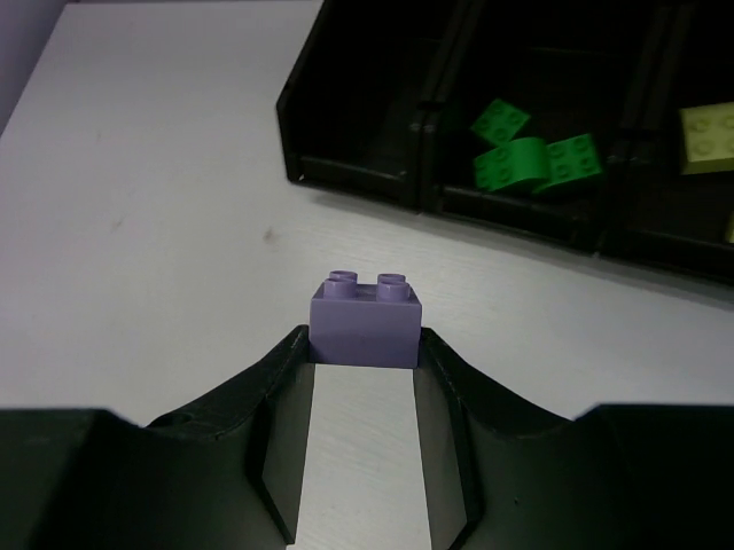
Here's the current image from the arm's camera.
If one sentence says the glossy lime brick located at (500,120) is not left of centre and another says the glossy lime brick located at (500,120) is not right of centre, which sentence is correct, the first or the second?
A. the first B. the second
-> A
If the purple brick located at (365,325) and the glossy lime brick located at (500,120) swapped places, on which side of the purple brick located at (365,325) would the glossy lime brick located at (500,120) then be in the image, left or right?
A. left B. right
-> A
Suppose the photo is turned upside down. Does the glossy lime brick located at (500,120) end up nearer the top than the purple brick located at (365,325)?
A. no B. yes
-> A
